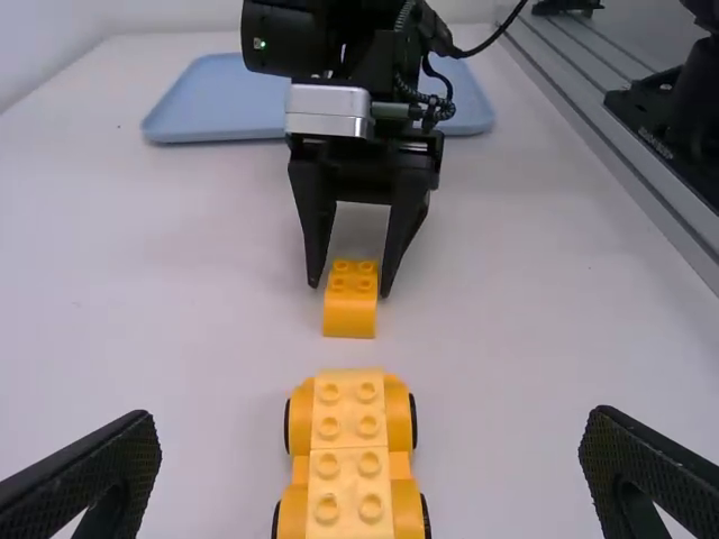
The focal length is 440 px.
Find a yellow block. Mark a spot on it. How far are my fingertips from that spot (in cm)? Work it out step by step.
Where the fingertips would meet: pixel (371, 432), depth: about 9.5 cm
Yellow block: pixel (351, 294), depth: about 26.2 cm
Forward = object depth - fingertip depth = 26.2 - 9.5 = 16.7 cm
Right of the fingertips: about -1.1 cm
Down from the fingertips: about -2.2 cm
Total distance = sqrt(forward^2 + right^2 + down^2) = sqrt(16.7^2 + (-1.1)^2 + (-2.2)^2) = 16.9 cm
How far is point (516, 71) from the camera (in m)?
0.604
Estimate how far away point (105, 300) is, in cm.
29.1
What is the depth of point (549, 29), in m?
0.620
